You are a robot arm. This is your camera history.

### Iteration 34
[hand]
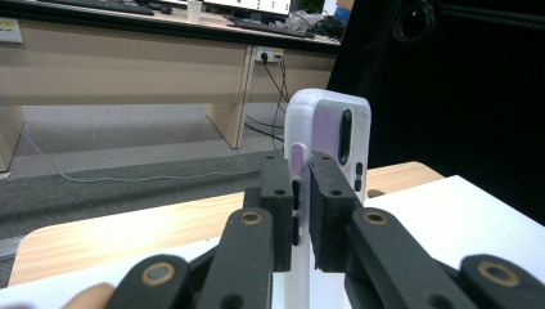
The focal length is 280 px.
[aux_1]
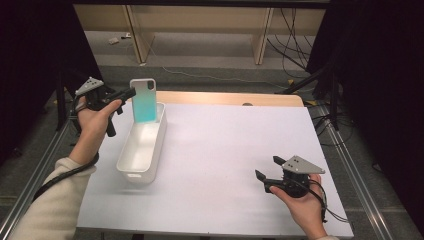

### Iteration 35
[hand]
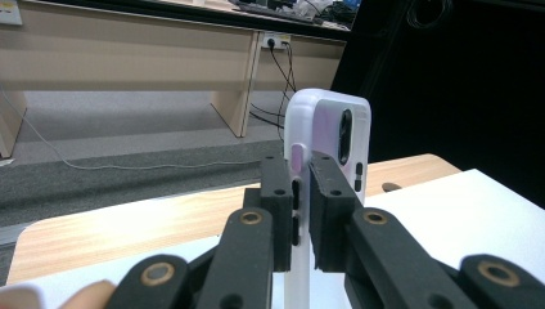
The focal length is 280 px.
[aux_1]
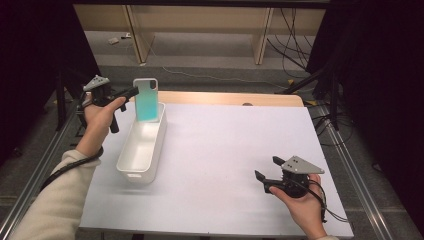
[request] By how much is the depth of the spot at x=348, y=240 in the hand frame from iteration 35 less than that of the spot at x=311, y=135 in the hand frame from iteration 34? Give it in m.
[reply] 0.038 meters
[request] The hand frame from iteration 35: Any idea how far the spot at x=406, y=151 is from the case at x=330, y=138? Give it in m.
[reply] 1.395 meters
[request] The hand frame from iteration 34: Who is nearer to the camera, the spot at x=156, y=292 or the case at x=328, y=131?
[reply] the spot at x=156, y=292
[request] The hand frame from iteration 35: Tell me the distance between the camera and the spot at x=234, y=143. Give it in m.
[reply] 1.824 meters
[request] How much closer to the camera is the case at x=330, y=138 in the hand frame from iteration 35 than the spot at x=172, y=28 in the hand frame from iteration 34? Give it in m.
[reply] 1.082 meters
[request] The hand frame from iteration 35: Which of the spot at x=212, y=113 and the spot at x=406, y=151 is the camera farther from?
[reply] the spot at x=212, y=113
